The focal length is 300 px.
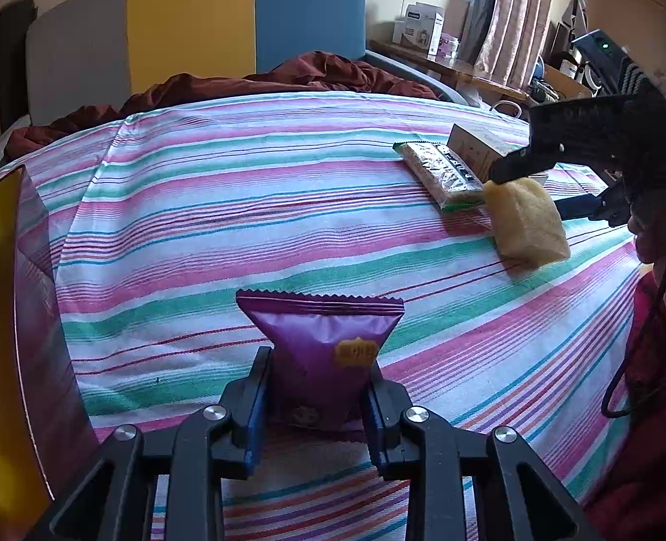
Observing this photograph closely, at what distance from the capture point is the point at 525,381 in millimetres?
137

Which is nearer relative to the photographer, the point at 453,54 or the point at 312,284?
the point at 312,284

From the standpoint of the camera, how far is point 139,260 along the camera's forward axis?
156mm

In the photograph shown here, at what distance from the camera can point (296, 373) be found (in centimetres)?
9.2

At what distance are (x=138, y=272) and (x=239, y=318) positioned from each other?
0.073 meters

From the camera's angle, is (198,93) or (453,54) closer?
(198,93)

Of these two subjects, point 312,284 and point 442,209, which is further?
point 442,209

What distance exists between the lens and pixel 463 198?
0.223m

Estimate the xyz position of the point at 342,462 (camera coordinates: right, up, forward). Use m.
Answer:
(0.005, -0.077, 0.103)

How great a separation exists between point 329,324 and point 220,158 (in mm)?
209

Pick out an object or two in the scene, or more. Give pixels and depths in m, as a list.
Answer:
- purple snack packet (320,356): 0.091 m
- striped cloth (227,229): 0.181 m

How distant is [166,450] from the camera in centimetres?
6.0

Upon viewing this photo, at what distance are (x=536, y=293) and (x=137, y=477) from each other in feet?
0.801

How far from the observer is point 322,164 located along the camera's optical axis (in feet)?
0.823

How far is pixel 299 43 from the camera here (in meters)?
0.732

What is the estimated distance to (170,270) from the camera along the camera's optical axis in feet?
0.505

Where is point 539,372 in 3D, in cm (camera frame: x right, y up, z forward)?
(12.5, -6.0, 14.2)
